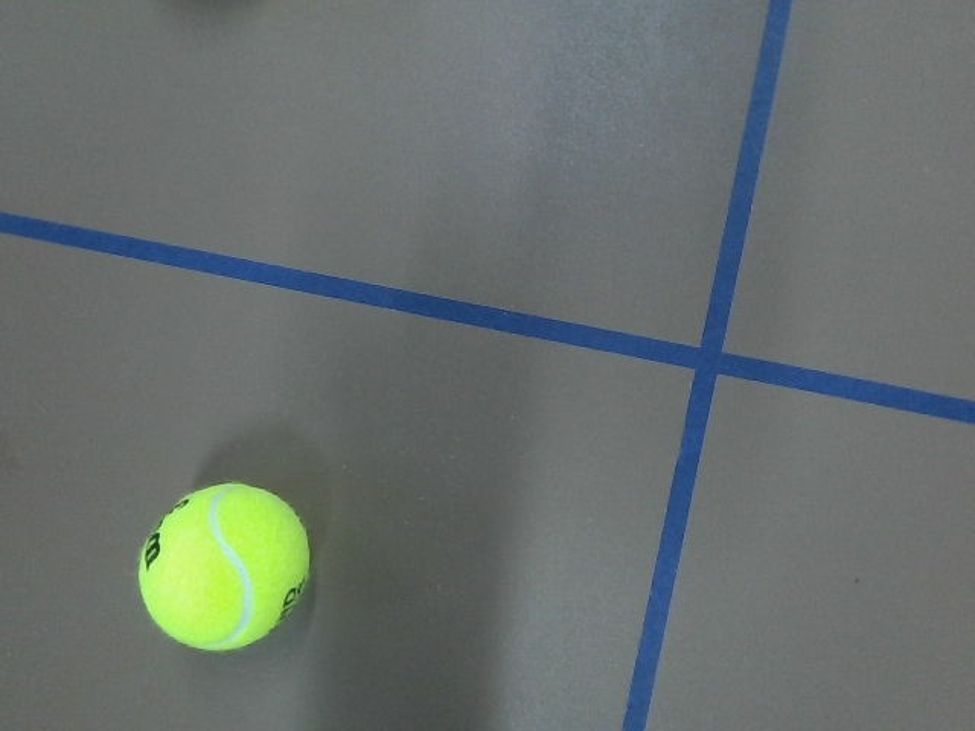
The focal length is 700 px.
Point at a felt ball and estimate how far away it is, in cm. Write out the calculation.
Location: (224, 559)
Edges: (169, 512), (278, 620)
Size in pixels = √((278 - 169)² + (620 - 512)²) = 153 px
Physical size ≈ 6.3 cm
Distance from the camera = focal length · physical size / size in pixels = 700 · 6.3 / 153 = 28.8 cm
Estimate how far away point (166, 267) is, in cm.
34.7
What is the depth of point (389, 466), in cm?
33.7
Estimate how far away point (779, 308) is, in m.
0.323
